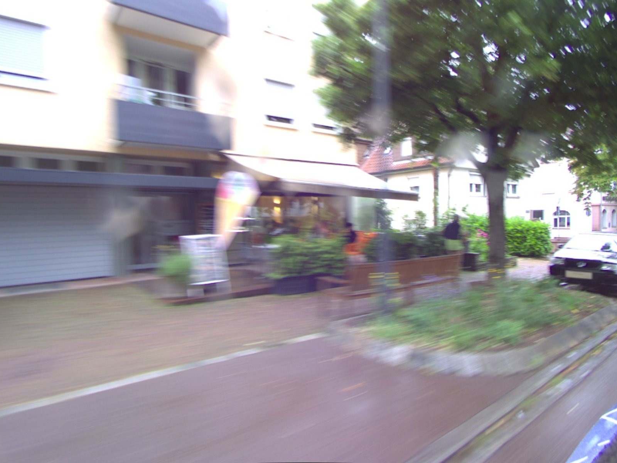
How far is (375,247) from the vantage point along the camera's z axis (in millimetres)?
9504

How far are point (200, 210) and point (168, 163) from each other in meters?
1.66

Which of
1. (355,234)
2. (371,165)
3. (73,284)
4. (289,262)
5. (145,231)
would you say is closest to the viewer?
(289,262)

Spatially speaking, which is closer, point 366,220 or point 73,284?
point 73,284

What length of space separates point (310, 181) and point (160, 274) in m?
3.89

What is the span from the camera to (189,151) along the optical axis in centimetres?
1044

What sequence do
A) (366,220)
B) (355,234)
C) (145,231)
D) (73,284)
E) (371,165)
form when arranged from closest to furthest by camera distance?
(73,284), (145,231), (355,234), (366,220), (371,165)

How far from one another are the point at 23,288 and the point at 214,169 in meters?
6.38

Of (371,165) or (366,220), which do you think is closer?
(366,220)

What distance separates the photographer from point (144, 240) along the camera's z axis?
10530mm

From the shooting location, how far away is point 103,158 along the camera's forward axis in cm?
989

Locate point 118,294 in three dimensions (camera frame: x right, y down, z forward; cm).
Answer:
(-362, 115, 727)

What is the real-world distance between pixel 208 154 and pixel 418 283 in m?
6.93

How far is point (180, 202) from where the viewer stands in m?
11.2

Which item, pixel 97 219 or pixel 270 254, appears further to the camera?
pixel 97 219

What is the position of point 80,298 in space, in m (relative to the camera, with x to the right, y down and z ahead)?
(-4.07, 1.15, 6.83)

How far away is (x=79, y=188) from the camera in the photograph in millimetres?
8962

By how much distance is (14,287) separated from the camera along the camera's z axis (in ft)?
26.9

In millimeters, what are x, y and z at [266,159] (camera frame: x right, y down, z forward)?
(-1225, -2007, 11140)

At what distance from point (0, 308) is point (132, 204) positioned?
450cm

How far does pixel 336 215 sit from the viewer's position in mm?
14844

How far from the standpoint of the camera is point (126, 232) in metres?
10.2

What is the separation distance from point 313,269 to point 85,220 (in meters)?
5.64
